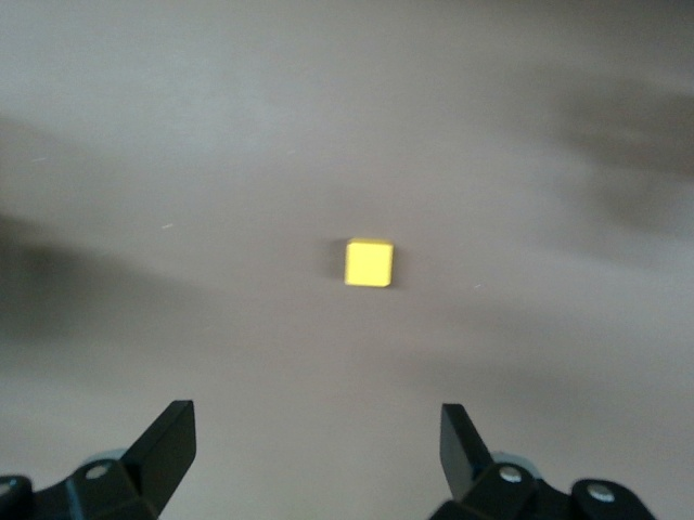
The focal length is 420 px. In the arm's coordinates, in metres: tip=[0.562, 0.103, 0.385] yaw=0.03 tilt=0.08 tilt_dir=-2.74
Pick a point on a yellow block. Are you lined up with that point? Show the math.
Yellow block: pixel (370, 257)
Spot straight below the gripper: (359, 268)
Error right in the picture: about 0.013 m
Error up in the picture: about 0.015 m
Picture right, in the arm's axes = (cos(yaw), sin(yaw)) = (cos(0.03), sin(0.03)) = (1.000, 0.030)
Picture up, in the arm's axes = (-sin(yaw), cos(yaw)) = (-0.030, 1.000)
Move = error right * picture right + error up * picture up = 0.013 * (1.000, 0.030) + 0.015 * (-0.030, 1.000) = (0.013, 0.015) m
New position = tip + move = (0.562, 0.103) + (0.013, 0.015) = (0.575, 0.118) m
Length of the move = sqrt(0.013^2 + 0.015^2) = 0.01985 m
Lined up (within 0.02 m)? 0.01985 < 0.02, so yes
